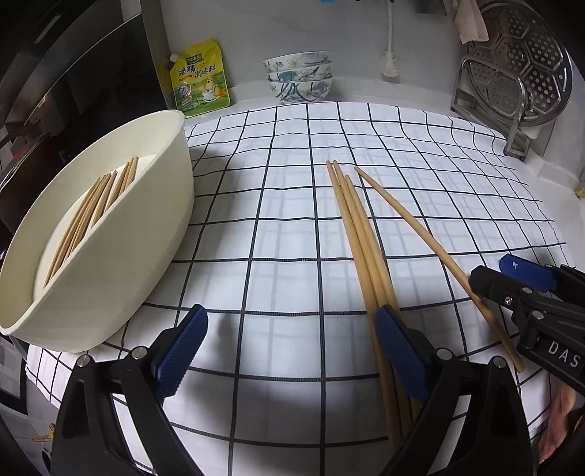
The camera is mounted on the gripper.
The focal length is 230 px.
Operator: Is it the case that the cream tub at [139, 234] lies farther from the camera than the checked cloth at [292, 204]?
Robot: no
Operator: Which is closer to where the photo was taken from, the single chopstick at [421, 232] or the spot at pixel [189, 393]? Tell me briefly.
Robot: The spot at pixel [189, 393] is nearer.
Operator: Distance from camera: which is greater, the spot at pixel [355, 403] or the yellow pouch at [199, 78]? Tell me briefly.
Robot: The more distant is the yellow pouch at [199, 78].
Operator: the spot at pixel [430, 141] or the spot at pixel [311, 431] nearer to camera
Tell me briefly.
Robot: The spot at pixel [311, 431] is nearer.
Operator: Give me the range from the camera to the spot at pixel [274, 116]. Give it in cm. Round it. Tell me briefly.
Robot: 30 cm from the camera.
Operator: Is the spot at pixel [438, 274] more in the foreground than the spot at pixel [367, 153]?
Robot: yes
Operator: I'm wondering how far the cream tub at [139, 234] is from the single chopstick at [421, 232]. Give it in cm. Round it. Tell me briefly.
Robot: Roughly 20 cm.
